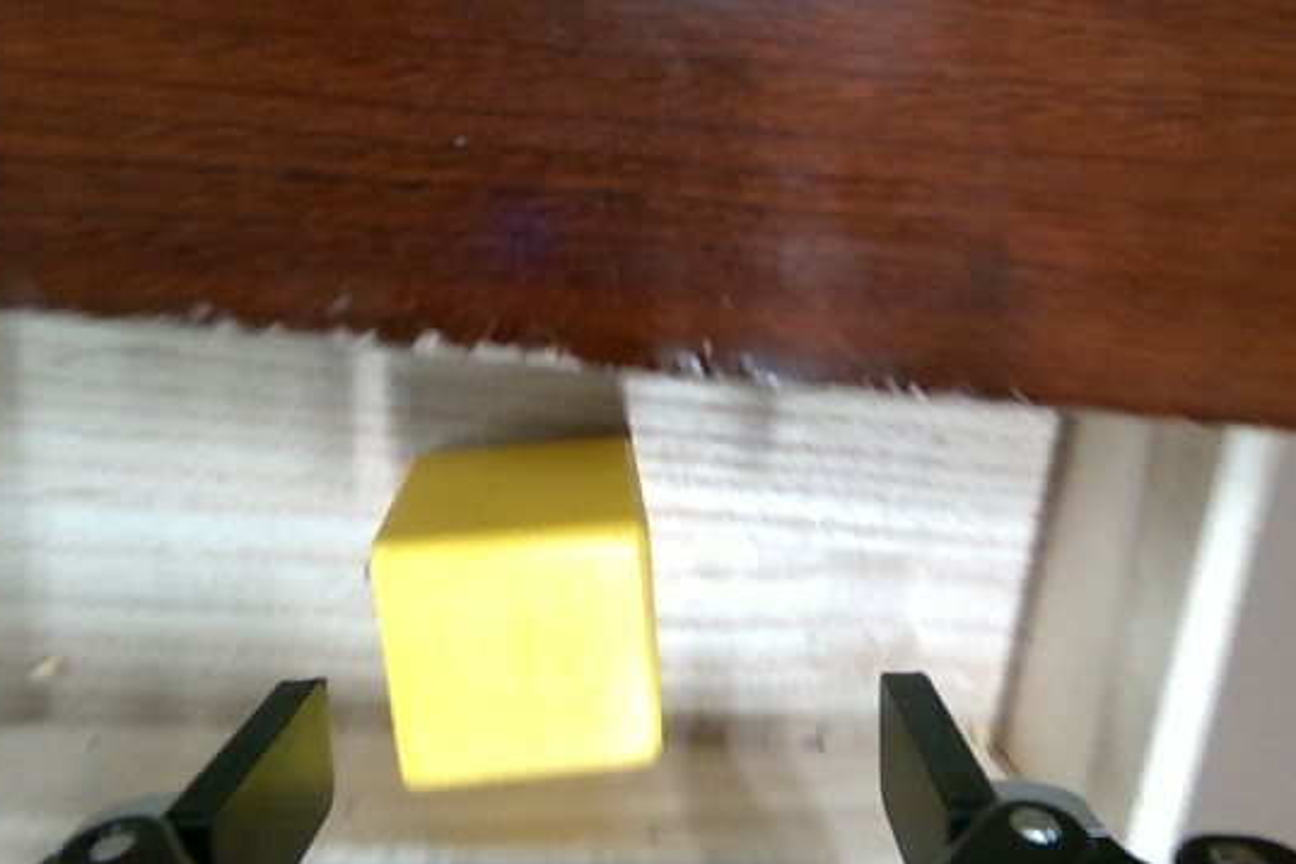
[INFO] required jaw opening for the yellow block: 2 inches
[INFO] the yellow block size along longest axis: 3 inches
